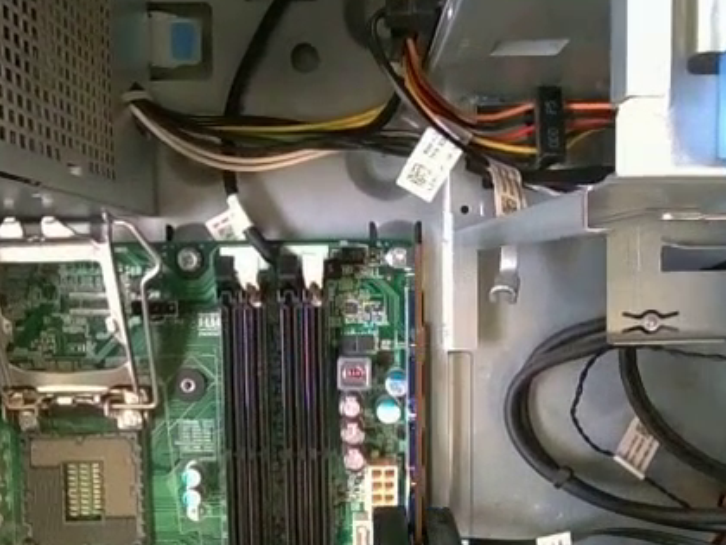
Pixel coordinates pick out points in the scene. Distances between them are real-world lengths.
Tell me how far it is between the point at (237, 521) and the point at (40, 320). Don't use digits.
Ten centimetres
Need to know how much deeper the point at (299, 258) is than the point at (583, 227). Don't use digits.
Twelve centimetres
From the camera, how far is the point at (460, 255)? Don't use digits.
Twenty-four centimetres
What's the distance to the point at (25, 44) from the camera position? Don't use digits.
Fifteen centimetres
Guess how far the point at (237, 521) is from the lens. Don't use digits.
Twenty-three centimetres
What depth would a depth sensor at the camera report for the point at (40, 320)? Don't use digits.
Twenty-four centimetres
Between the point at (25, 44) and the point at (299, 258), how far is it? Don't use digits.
Ten centimetres
